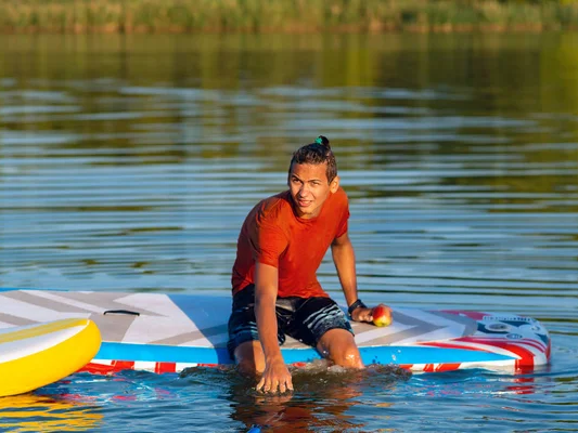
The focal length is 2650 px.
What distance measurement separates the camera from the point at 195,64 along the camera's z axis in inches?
2569

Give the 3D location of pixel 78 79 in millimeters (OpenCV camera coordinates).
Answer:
(-4594, -2995, 57870)

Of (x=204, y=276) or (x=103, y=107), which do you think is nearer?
(x=204, y=276)

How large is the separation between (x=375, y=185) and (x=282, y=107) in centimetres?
1759

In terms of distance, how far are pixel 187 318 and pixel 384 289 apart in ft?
11.7

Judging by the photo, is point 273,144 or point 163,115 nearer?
point 273,144

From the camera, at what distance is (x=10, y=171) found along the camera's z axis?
31.3 m

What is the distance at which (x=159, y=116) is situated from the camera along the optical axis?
4329 cm

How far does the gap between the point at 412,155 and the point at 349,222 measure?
912 centimetres

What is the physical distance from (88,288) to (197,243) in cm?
320

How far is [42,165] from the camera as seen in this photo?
3227cm

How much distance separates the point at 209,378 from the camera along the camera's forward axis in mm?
14432

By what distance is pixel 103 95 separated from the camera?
168 feet

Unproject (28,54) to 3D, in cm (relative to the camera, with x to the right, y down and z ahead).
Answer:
(-697, -434, 7098)

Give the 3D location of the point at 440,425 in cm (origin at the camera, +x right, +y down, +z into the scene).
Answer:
(74, 102, 1283)

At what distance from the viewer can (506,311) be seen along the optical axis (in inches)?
710

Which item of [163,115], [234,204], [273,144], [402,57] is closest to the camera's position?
[234,204]

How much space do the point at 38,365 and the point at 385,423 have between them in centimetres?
203

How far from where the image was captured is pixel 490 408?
13.4 metres

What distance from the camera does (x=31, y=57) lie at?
227ft

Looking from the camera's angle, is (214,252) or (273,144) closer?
(214,252)

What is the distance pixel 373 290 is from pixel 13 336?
5.11 meters

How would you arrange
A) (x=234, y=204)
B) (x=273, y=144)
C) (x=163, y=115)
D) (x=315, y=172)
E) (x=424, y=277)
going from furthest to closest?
(x=163, y=115) > (x=273, y=144) > (x=234, y=204) > (x=424, y=277) > (x=315, y=172)
